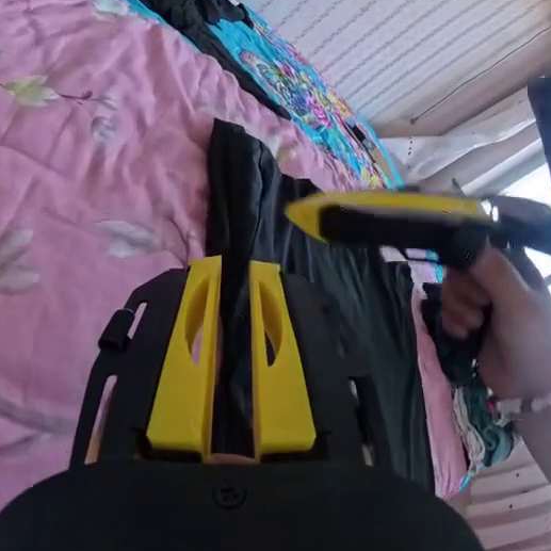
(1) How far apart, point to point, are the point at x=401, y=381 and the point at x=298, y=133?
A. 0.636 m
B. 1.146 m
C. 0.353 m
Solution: A
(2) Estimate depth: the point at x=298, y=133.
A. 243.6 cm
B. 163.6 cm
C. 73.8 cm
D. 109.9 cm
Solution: C
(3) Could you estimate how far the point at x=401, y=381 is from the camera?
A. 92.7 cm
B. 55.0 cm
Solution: B
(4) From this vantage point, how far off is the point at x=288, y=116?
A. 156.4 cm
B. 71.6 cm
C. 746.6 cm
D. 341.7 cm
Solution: B
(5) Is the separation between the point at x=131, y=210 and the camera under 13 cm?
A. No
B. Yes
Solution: A
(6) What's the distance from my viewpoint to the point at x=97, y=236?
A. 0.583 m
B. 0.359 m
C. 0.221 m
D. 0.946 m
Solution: C
